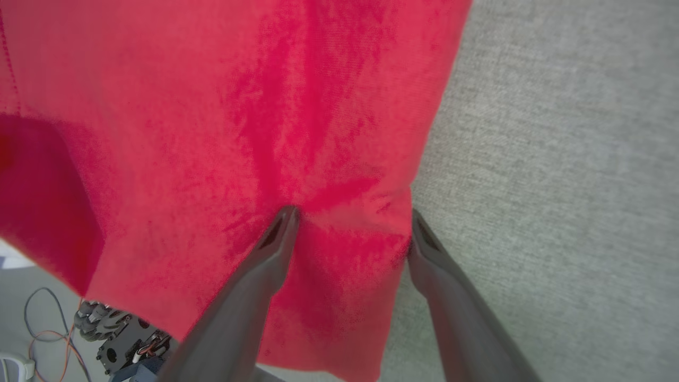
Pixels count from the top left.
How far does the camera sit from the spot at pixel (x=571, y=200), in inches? Approx. 3.4 inches
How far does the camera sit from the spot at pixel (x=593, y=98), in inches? Approx. 3.2 inches
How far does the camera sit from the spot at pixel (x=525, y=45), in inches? Approx. 3.4 inches
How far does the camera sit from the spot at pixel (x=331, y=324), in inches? Approx. 4.3 inches
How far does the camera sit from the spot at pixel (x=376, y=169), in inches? Approx. 3.5 inches
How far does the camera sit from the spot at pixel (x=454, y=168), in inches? Approx. 3.7 inches
